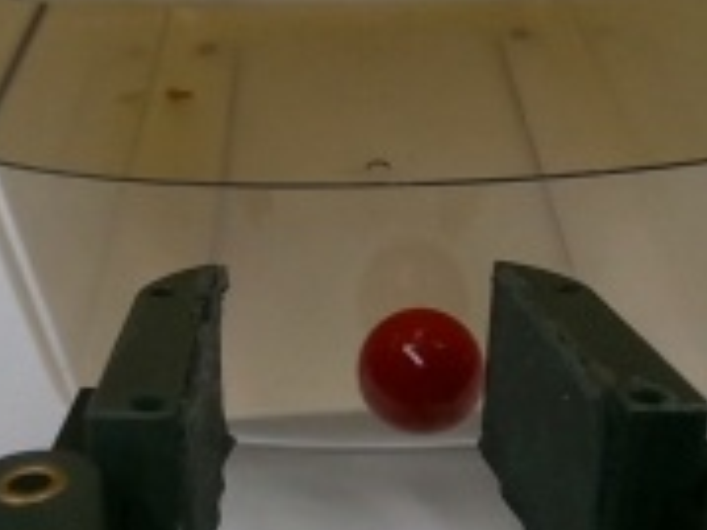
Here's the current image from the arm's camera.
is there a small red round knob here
Yep
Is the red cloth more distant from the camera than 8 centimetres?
This photo doesn't show any red cloth.
